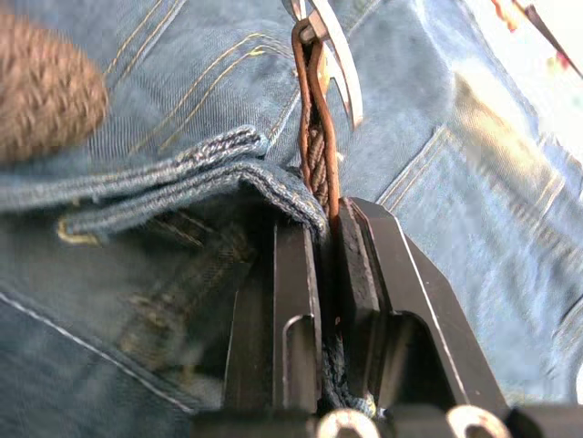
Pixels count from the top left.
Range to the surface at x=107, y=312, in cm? Roughly 9.7 centimetres
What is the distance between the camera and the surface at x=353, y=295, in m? Roughly 0.062 metres
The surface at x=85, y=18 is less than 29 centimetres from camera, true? Yes
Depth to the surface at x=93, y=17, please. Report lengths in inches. Roughly 6.1 inches
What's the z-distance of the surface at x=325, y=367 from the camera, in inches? Roughly 2.8 inches
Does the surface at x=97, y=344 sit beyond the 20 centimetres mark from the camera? No
